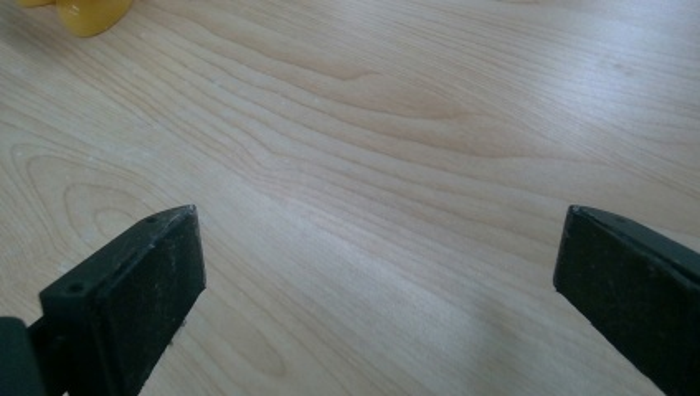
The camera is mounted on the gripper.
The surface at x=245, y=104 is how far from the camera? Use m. Estimated at 0.174 m.
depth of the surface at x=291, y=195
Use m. Roughly 0.146 m.
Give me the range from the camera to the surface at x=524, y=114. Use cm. Maybe 15.9 cm.
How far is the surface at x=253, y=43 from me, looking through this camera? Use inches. 7.8 in, roughly.
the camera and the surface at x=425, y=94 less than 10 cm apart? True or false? False.
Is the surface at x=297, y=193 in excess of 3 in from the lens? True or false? True.
